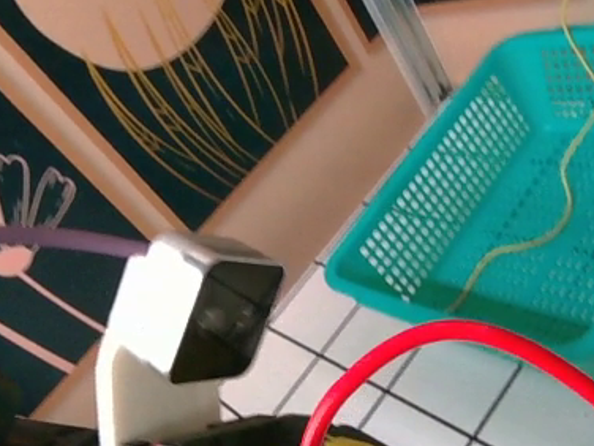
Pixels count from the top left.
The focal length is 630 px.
Prompt: please estimate depth for pixel (419, 375)
Use inches. A rough figure will do.
Response: 22 in

Prompt: distance pixel (93, 21) and pixel (217, 432)
Use inches. A rough figure will do.
Response: 22 in

Prompt: At what distance from the camera does pixel (511, 307) appear (inches)? A rough figure will do.
Response: 22 in

Prompt: So how far away from us is pixel (217, 432) in this picture (inches)? A rough figure will do.
Response: 8 in

Prompt: Which sits closer to the camera, pixel (408, 182) or pixel (360, 35), in this frame?
Response: pixel (408, 182)

Prompt: Report the depth value at pixel (93, 21). Use inches. A rough figure will do.
Response: 25 in

Prompt: please estimate depth for pixel (541, 103)
Use inches. A rough figure will do.
Response: 27 in

Prompt: how far is pixel (541, 103) from pixel (419, 375) in real life
Use inches. A rough figure will do.
Response: 13 in

